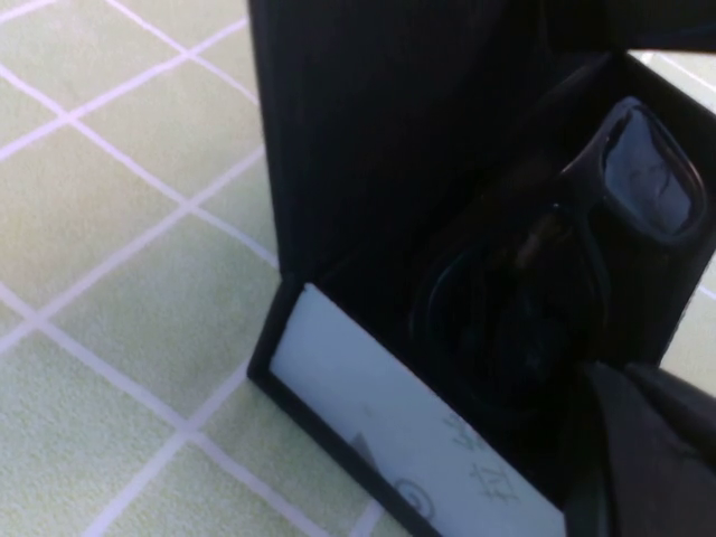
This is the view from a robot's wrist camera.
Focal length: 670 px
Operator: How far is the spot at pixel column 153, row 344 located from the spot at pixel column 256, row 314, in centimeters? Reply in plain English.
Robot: Somewhere around 2.6 cm.
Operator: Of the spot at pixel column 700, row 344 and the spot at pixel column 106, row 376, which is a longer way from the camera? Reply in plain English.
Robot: The spot at pixel column 700, row 344 is the more distant one.
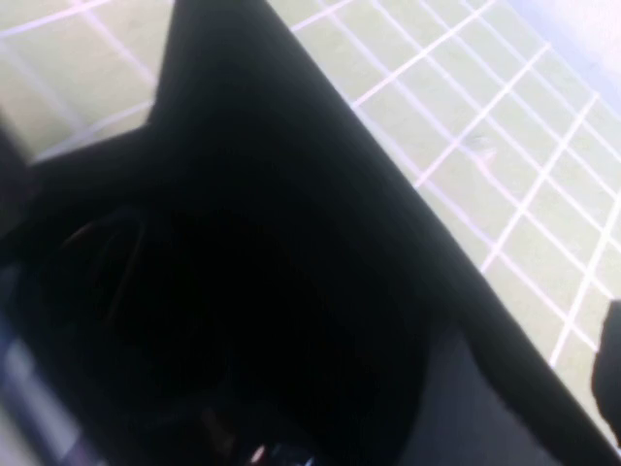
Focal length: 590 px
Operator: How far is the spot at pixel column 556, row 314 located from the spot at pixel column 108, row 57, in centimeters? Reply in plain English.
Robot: Somewhere around 22.7 cm.
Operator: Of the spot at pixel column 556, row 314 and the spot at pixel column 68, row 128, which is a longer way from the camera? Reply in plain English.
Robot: The spot at pixel column 556, row 314 is the more distant one.
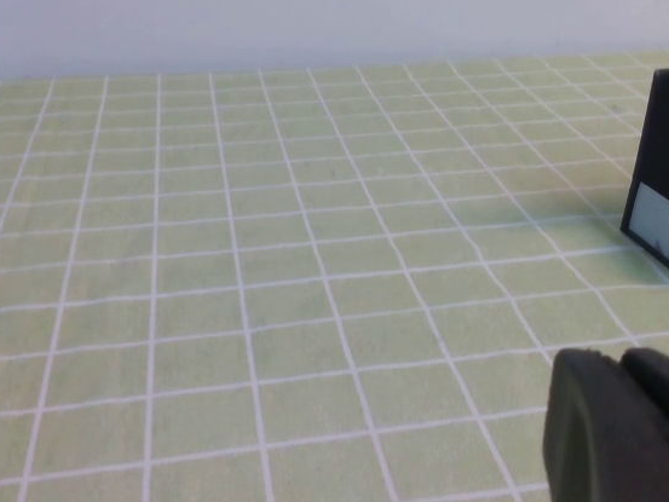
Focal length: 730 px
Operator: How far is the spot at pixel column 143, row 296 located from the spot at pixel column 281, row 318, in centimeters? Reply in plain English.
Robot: Somewhere around 8.1 cm.
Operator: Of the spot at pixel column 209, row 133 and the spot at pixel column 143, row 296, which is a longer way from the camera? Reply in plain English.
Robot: The spot at pixel column 209, row 133 is the more distant one.
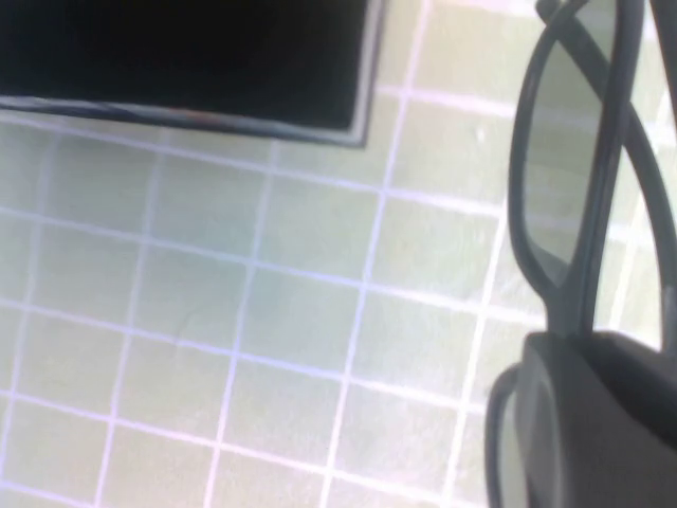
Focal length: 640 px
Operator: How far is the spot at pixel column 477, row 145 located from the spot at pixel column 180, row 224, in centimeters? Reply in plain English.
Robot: Somewhere around 12.6 cm.
